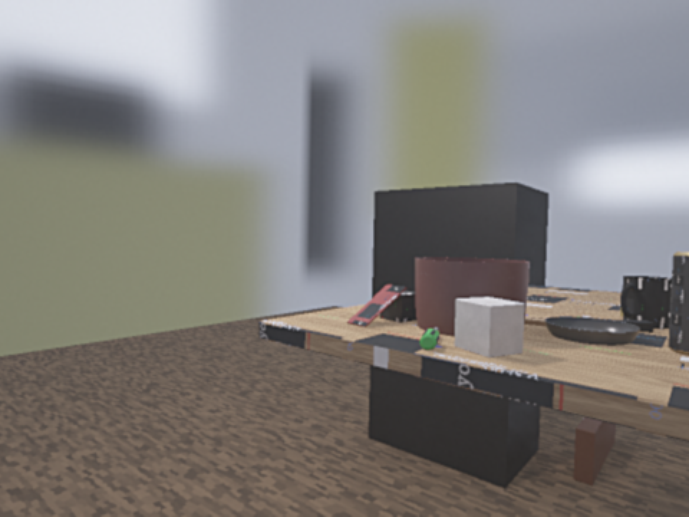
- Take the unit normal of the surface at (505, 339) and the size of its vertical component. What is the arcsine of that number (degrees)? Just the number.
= 0
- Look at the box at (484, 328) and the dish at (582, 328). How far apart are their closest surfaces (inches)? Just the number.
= 4.4
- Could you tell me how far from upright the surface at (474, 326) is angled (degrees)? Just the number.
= 0
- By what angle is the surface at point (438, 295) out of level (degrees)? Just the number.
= 88
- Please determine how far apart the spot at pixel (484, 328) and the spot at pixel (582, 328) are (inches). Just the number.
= 10.7
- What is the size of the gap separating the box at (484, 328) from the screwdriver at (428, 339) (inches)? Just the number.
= 0.8
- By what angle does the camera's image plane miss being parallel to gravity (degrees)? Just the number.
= 2
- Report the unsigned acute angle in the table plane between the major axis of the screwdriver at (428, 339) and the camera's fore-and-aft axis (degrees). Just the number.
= 19
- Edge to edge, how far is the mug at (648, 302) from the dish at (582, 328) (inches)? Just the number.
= 2.9
